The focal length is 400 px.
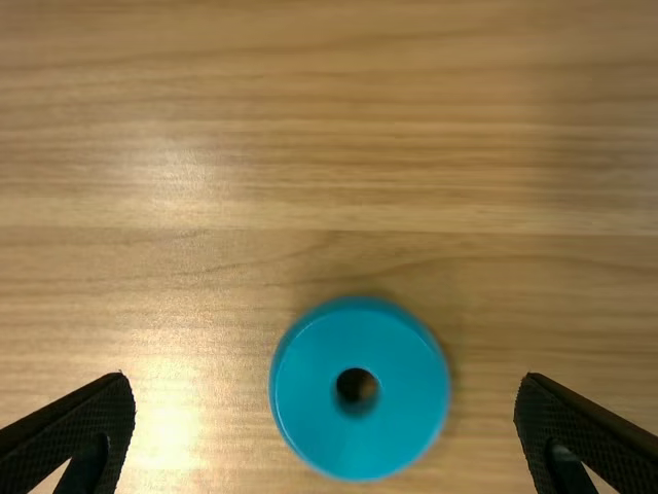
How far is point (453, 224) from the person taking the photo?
0.501ft

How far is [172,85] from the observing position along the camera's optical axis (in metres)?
0.169

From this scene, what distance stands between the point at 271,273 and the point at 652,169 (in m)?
0.149

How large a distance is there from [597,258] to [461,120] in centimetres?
7.3

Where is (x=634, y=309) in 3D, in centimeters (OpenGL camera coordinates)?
(11.4, -2.2, -14.4)

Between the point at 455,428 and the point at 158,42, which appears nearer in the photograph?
the point at 455,428

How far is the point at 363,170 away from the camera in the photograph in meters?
0.158

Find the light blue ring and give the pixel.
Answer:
[360, 437]

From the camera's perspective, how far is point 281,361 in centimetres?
13.5

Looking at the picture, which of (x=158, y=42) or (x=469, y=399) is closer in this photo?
(x=469, y=399)

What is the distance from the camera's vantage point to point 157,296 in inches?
6.36

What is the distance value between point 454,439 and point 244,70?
0.168 meters

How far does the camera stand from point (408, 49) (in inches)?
6.30

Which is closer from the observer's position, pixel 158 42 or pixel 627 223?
pixel 627 223

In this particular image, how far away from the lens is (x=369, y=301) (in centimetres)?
14.0

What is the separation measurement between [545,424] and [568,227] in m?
0.093

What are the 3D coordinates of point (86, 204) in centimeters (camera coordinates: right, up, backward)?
(-10.0, 1.9, -16.8)

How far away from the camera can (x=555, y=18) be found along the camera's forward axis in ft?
0.510
